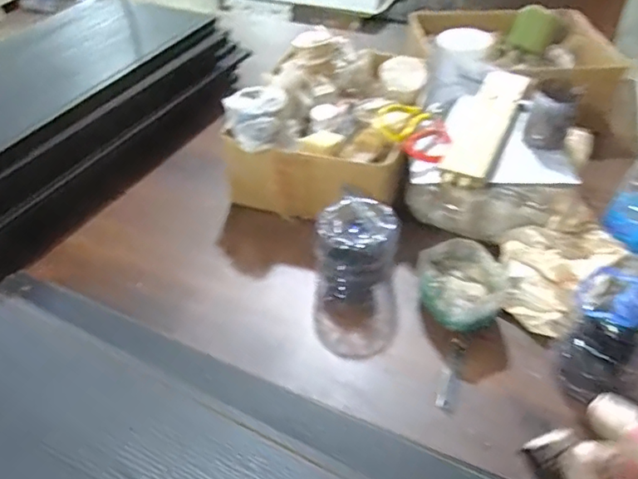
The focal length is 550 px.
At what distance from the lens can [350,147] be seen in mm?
759

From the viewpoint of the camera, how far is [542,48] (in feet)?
3.36

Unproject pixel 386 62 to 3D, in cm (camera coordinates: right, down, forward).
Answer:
(10.9, -28.3, 88.7)

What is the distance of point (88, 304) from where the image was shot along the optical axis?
0.63 m

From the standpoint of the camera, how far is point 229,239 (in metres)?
0.79

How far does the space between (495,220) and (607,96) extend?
1.341 feet

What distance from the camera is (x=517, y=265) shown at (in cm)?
68.8

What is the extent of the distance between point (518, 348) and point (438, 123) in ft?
1.09

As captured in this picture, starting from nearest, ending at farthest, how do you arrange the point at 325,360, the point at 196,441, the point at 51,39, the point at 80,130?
the point at 196,441, the point at 325,360, the point at 80,130, the point at 51,39

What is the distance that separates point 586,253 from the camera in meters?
0.66

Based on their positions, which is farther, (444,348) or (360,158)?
(360,158)

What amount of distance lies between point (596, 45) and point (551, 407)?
717 mm

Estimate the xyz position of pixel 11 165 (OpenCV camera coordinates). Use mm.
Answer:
(-397, -95, 714)

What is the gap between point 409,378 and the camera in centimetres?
62.6

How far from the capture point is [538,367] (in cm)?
61.6

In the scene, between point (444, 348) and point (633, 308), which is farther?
point (444, 348)

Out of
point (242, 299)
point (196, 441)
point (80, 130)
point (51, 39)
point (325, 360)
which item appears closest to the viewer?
point (196, 441)

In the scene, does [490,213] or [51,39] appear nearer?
[490,213]

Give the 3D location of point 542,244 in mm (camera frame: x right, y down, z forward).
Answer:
(280, 6, 691)

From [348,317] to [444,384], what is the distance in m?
0.14

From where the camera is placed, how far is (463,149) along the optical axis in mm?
713

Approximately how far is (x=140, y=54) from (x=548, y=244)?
0.68m

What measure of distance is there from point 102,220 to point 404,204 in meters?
0.45
